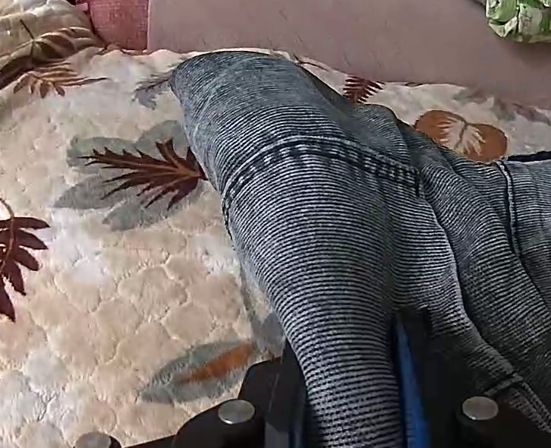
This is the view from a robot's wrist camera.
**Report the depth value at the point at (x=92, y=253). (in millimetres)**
Roughly 296 mm from the viewpoint.

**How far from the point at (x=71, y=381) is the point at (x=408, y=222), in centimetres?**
Around 20.1 cm.

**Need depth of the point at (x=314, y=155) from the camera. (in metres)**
0.145 m from the camera.

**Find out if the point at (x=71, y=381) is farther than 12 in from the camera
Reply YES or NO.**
NO.

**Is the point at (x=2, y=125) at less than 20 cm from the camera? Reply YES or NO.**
NO.

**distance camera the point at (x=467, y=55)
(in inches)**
22.8 in or so.

